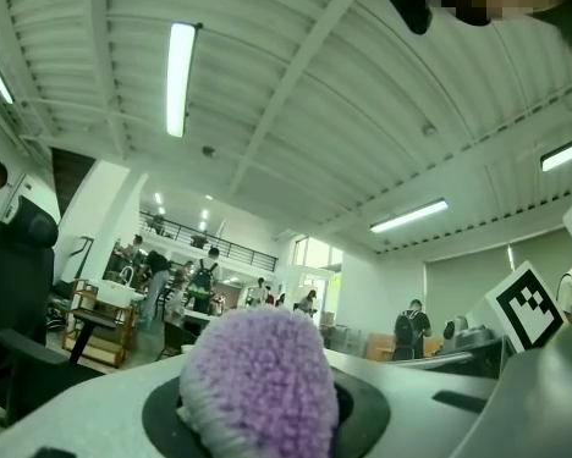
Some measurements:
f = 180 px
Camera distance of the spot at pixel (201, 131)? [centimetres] It's about 216.7 centimetres away.
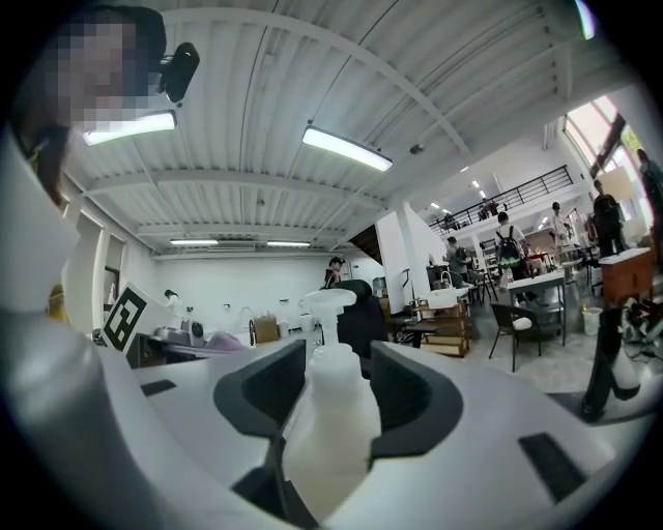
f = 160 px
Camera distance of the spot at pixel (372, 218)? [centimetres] It's about 366.9 centimetres away.
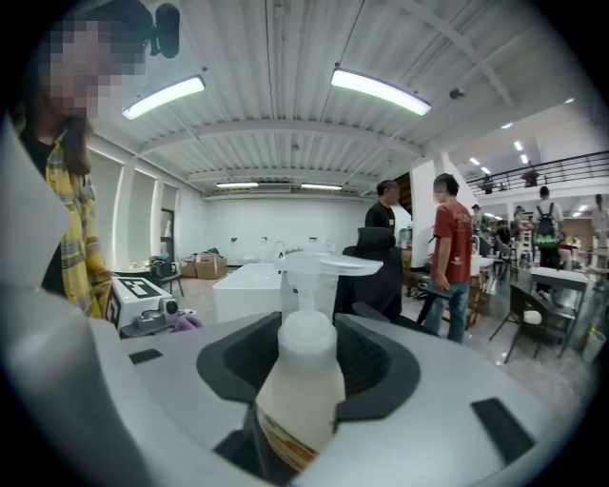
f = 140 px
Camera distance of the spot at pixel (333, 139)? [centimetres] It's about 239.1 centimetres away.
